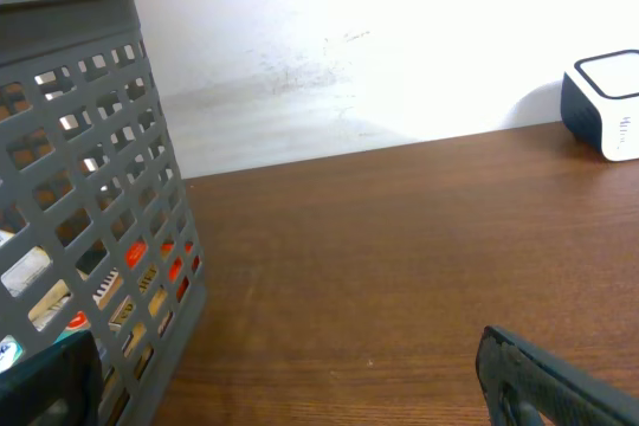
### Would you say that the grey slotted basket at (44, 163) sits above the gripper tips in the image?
Yes.

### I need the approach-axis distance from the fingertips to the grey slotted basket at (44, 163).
Roughly 11.3 centimeters.

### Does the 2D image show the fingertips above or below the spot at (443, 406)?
Above.

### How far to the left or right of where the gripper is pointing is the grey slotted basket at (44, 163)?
12.5 centimeters left.

